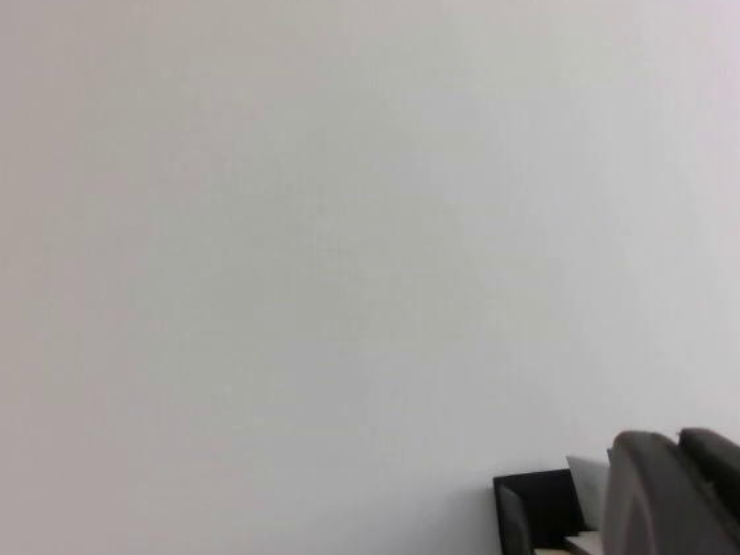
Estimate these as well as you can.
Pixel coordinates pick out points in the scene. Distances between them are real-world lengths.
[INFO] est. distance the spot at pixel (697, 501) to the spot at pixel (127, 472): 45.2 centimetres
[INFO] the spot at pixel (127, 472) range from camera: 49.2 centimetres
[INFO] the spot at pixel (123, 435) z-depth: 49.5 centimetres
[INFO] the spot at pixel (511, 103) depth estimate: 55.4 centimetres
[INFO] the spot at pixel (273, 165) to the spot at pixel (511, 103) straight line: 16.8 centimetres
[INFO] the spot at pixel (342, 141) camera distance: 53.6 centimetres
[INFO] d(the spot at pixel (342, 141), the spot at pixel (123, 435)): 23.5 centimetres
